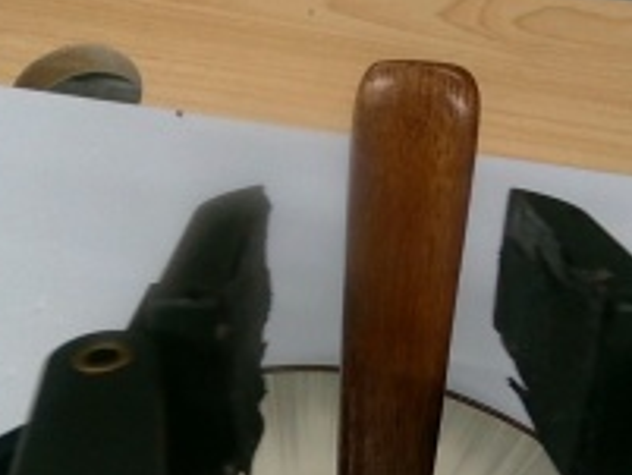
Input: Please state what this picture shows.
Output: The picture shows a brown wooden handle positioned between two worn black gripper jaws, above a round, pale, dark-rimmed object on a white surface, with light wood-grained material behind.
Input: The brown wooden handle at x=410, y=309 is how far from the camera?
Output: 0.080 m
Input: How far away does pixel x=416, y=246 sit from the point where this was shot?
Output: 0.077 m
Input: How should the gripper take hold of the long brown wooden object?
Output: It should centre its jaws on either side of the wooden object and close them gently until the hold is firm.
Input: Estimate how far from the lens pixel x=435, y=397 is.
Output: 0.080 m
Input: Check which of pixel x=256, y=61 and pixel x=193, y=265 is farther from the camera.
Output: pixel x=256, y=61
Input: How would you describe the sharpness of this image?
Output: Somewhat soft and blurry.
